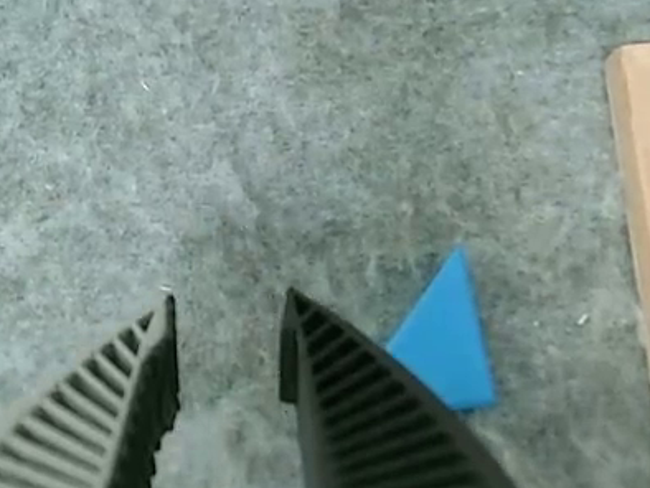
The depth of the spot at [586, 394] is 17.3 cm.
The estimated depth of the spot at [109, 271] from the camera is 17.9 cm.
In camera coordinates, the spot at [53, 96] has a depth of 19.1 cm.
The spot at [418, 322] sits 16.7 cm from the camera.
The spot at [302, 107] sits 19.1 cm from the camera.
